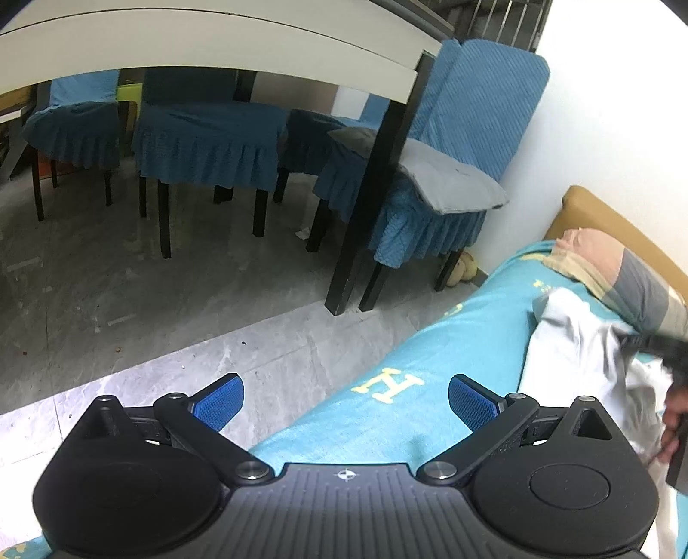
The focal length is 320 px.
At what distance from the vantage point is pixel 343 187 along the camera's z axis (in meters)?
0.873

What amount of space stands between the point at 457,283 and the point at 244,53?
3.587ft

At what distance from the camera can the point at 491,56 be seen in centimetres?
76.1

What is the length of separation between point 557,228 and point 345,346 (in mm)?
739

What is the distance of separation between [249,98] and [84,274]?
2.718 feet

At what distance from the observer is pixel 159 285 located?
779 mm

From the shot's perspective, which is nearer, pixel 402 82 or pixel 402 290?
pixel 402 82

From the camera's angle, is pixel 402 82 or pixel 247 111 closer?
pixel 402 82

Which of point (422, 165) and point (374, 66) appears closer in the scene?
point (374, 66)

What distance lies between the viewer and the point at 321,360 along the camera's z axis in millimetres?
769

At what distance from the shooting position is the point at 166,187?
69.3 cm

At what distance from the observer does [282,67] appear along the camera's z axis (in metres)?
0.340

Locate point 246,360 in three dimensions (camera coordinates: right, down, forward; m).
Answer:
(-0.229, 0.137, 0.703)

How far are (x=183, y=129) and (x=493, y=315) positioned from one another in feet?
2.496

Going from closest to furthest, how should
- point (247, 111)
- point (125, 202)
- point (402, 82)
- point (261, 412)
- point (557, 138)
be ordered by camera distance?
1. point (402, 82)
2. point (261, 412)
3. point (247, 111)
4. point (557, 138)
5. point (125, 202)

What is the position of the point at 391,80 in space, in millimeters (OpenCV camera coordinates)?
(80, -392, 470)

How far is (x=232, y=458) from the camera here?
6.4 cm

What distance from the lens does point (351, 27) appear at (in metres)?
0.345

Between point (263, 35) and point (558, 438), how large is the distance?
17.94 inches

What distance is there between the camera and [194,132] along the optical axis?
0.646 meters

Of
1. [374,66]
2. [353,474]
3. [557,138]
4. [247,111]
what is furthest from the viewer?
[557,138]

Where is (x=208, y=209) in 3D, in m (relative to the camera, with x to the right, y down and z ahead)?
(-0.532, -0.354, 1.129)

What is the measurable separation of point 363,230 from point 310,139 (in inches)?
21.85
